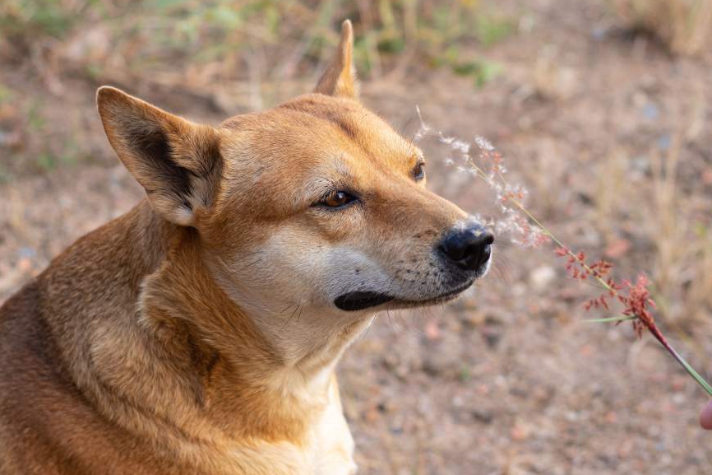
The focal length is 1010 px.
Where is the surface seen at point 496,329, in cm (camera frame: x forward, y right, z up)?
(476, 66, -43)

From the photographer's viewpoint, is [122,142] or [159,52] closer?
[122,142]

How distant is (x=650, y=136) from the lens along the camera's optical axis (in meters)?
5.69

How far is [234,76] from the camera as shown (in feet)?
19.3

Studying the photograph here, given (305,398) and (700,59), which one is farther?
(700,59)

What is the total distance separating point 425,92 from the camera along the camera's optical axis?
594cm

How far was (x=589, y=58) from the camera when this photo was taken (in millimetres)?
6339

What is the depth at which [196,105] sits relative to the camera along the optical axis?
222 inches

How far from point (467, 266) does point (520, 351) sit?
6.45 ft

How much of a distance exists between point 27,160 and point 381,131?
2.77 metres

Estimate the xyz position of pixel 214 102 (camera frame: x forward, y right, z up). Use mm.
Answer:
(5647, -789, 751)

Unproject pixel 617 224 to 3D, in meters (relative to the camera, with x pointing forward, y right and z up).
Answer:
(5.18, 1.35, 0.07)

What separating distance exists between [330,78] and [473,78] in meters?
2.73

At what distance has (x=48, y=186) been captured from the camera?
5177 mm

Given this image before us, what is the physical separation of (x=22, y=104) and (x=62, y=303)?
2783mm

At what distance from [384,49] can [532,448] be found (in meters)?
2.84

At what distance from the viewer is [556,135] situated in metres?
5.72

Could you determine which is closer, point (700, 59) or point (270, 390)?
point (270, 390)

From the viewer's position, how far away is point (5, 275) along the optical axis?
15.6ft

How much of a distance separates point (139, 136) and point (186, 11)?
335 centimetres

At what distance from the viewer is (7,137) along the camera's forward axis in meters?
5.35

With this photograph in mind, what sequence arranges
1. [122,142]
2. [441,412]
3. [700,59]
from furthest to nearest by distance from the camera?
[700,59], [441,412], [122,142]

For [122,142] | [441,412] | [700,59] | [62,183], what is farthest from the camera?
[700,59]
